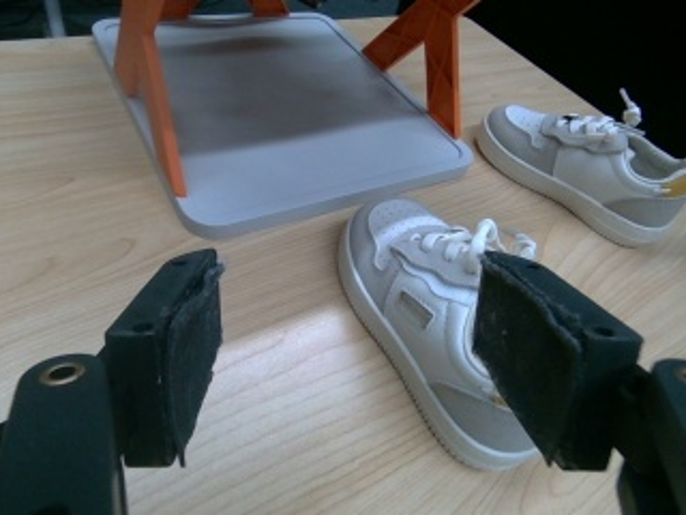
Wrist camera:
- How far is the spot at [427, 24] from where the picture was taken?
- approx. 15.3 in
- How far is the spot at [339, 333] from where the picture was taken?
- approx. 10.2 in
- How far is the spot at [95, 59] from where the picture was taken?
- approx. 14.4 in
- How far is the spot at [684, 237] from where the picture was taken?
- approx. 16.2 in
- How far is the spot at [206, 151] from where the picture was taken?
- approx. 12.4 in
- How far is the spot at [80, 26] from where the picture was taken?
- approx. 64.2 in
